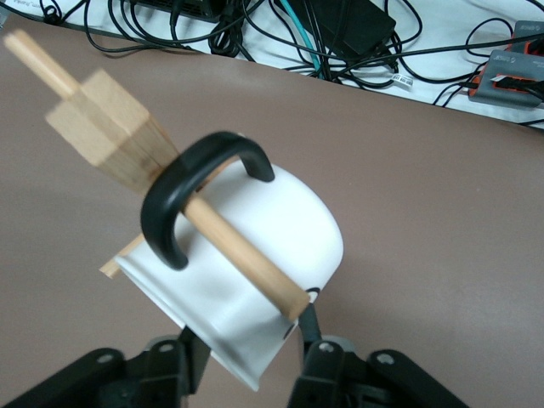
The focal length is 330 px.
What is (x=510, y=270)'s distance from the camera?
0.43m

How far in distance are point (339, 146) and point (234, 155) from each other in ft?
1.21

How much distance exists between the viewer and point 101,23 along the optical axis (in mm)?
506

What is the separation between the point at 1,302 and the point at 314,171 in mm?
440

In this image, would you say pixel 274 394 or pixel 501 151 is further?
pixel 501 151

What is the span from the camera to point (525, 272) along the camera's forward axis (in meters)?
0.43

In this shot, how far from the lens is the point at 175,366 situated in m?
0.10

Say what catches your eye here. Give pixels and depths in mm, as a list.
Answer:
- cup (280, 229): 143 mm

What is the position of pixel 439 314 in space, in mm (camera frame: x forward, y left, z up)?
(419, -210, -136)

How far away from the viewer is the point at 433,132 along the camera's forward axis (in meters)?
0.47

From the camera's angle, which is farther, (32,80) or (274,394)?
(32,80)

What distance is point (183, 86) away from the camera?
1.592ft

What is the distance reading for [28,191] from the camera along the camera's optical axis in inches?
17.69

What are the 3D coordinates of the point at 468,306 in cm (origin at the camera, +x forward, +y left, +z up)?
(42.1, -25.0, -12.7)

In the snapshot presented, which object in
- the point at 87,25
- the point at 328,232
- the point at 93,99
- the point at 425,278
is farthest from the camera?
the point at 87,25

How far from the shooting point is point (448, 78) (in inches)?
19.44

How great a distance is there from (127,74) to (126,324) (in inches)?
14.02

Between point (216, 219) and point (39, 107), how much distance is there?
0.51m
